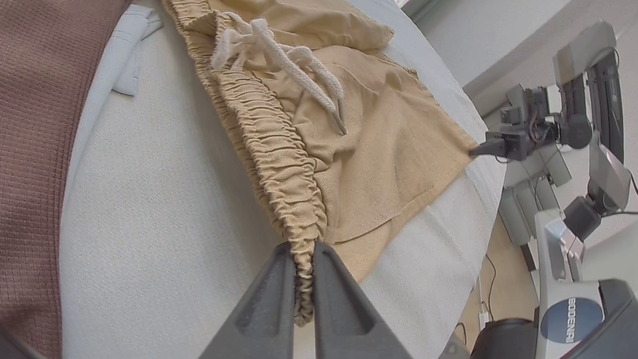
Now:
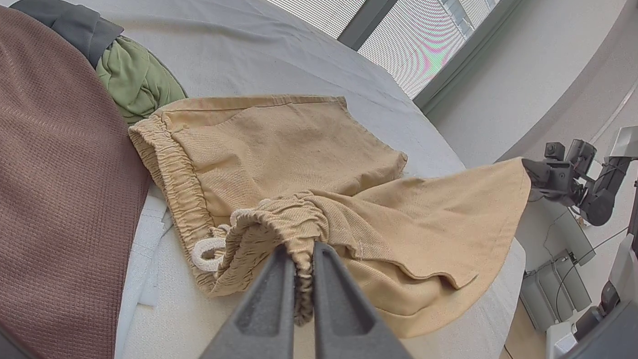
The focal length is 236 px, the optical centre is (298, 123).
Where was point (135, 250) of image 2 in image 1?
[117, 35]
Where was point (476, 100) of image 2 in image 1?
[462, 16]
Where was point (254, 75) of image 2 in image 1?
out of view
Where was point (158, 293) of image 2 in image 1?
[139, 84]
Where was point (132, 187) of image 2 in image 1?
out of view
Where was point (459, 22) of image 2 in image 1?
out of view
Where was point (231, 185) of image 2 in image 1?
out of view
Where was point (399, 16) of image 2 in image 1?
out of view
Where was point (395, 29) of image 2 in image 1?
out of view
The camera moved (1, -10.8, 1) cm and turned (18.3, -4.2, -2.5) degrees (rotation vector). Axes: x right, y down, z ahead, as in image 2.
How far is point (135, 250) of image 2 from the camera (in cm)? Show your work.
Same point in image 1: (117, 35)
Lens distortion: too large to triangulate
Depth ≈ 13.2 cm
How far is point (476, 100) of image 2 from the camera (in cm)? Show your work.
Same point in image 1: (462, 16)
Lens distortion: too large to triangulate
Depth ≈ 173.2 cm
